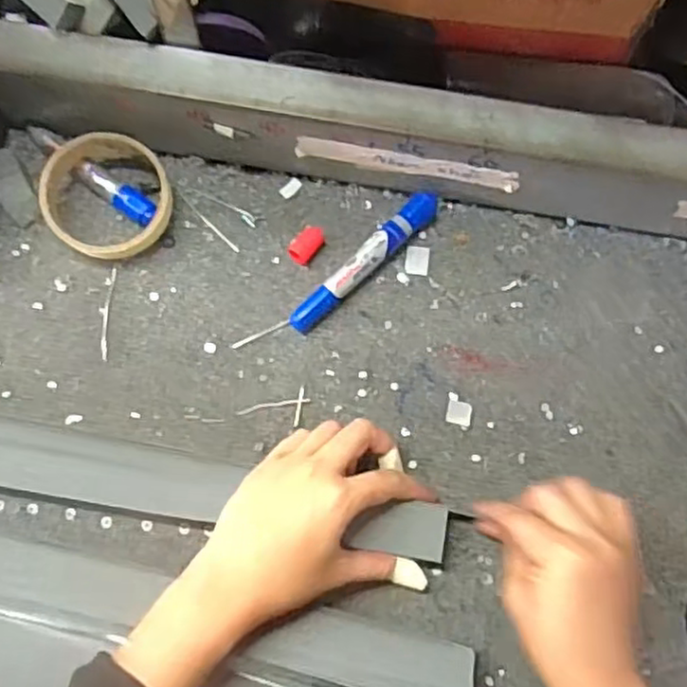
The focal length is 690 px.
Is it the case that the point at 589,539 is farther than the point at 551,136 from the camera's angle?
No

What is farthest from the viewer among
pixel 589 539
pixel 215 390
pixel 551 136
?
pixel 215 390

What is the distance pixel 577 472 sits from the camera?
465 mm

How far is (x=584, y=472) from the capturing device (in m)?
0.465

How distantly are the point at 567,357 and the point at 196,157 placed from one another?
314mm

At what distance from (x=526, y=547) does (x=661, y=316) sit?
0.205m

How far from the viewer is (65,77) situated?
45.2cm

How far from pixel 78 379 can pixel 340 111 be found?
25.4 cm

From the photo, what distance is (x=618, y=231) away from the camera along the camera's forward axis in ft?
1.673

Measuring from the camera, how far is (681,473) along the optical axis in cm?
46.2

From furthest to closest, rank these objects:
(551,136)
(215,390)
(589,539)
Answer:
(215,390) → (551,136) → (589,539)

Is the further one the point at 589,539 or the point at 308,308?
the point at 308,308

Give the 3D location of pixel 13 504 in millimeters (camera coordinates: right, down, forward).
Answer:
(-211, 103, 458)

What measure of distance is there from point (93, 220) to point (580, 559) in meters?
0.395

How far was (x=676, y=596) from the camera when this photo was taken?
0.442 meters

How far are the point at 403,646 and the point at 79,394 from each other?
0.266 m

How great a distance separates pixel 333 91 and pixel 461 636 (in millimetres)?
353

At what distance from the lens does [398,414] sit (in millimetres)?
474

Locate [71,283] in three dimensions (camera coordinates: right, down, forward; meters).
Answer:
(-0.194, -0.043, 0.499)

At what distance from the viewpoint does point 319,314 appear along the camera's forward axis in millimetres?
488

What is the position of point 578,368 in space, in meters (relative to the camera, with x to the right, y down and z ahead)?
(0.165, 0.017, 0.485)

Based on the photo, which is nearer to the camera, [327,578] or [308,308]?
[327,578]

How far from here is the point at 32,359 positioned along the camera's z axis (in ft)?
1.592
